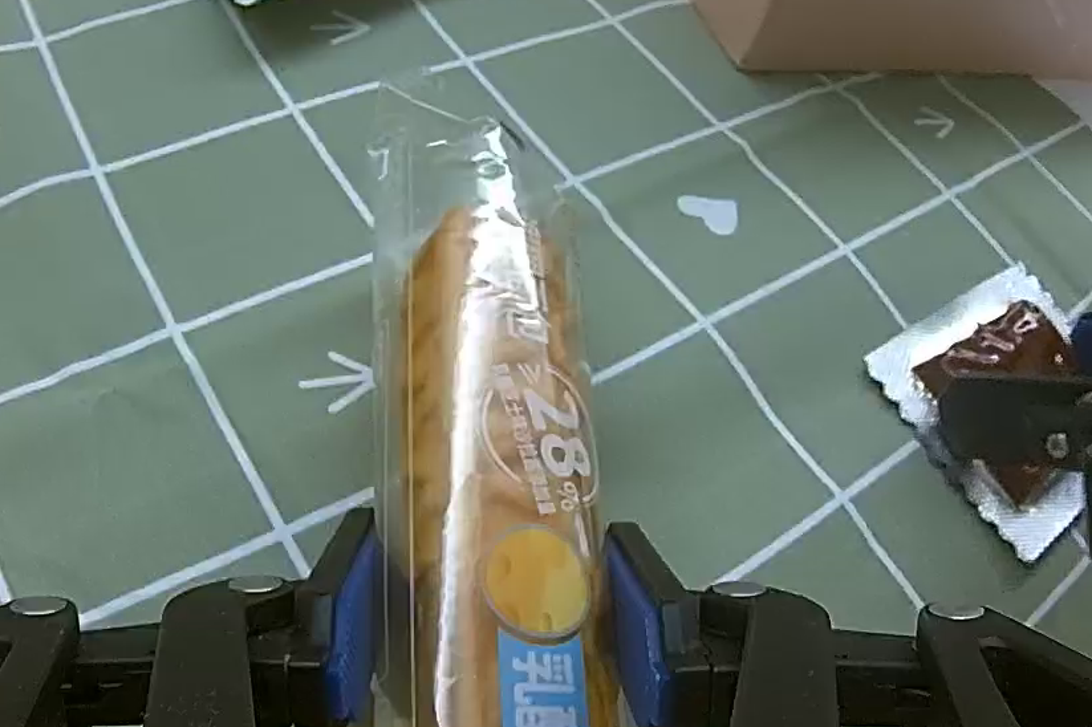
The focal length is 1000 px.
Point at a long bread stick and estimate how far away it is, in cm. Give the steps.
Location: (486, 414)
Endpoints: (377, 453), (596, 453)
Size in pixels = 596 - 377 = 219 px
True size ≈ 3.2 cm
Depth = focal length × true size / size in pixels = 1000 × 3.2 / 219 = 14.6 cm
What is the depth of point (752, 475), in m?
0.20
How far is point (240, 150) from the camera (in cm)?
22.6
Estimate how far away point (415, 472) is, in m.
0.14
